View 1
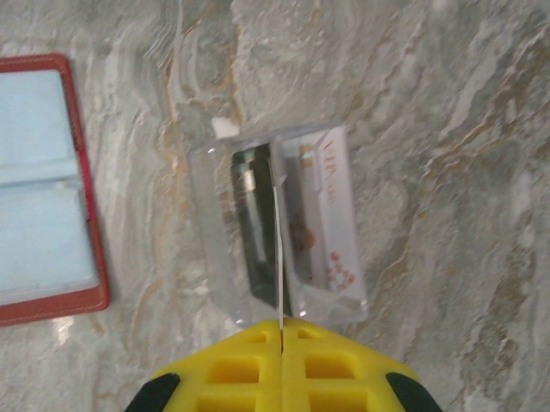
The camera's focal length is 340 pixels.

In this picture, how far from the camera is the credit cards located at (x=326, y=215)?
17.6 cm
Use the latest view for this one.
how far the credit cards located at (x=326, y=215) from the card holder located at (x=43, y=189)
16.9 cm
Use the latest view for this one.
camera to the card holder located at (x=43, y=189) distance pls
20.0 cm
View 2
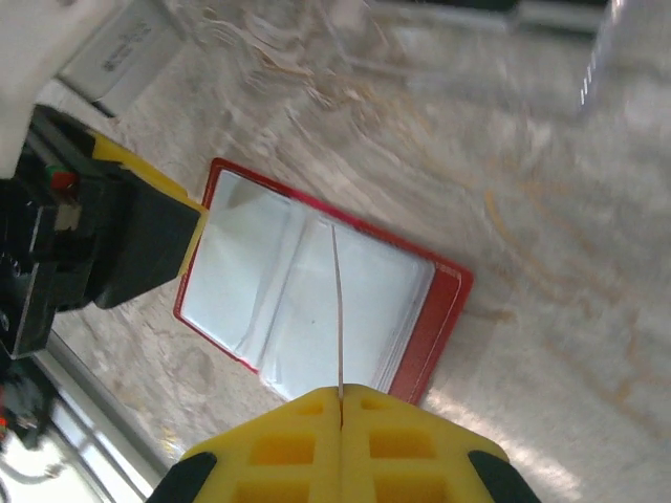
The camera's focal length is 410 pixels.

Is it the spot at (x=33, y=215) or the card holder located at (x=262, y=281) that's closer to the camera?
the spot at (x=33, y=215)
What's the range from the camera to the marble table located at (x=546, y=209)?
15.4 cm
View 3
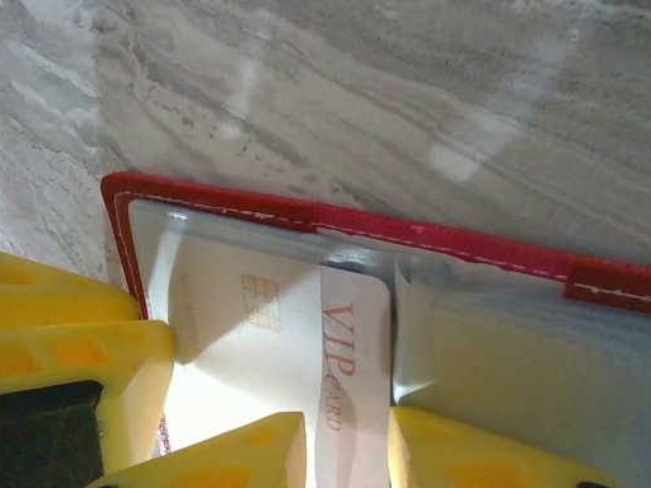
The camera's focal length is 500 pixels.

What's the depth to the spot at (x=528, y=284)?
7.3 cm
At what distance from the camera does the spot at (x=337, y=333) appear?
9.2 cm
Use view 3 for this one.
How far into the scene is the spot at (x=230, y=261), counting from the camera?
10.0 cm
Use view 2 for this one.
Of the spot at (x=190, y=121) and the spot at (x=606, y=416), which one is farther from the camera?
the spot at (x=190, y=121)
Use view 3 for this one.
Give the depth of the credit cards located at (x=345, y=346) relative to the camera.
9.2 cm
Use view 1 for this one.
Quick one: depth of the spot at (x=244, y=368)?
7.2 cm
